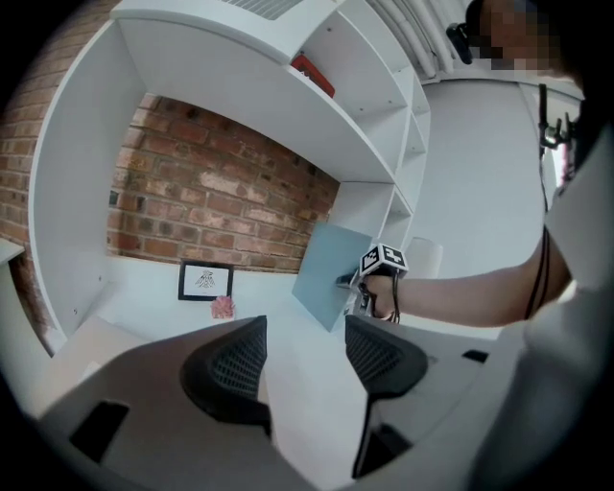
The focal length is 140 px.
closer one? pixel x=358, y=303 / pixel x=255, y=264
pixel x=358, y=303
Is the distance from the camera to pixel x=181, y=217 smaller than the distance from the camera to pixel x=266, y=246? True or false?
true
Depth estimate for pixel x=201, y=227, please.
16 inches
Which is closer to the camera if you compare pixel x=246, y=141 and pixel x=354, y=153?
pixel x=354, y=153
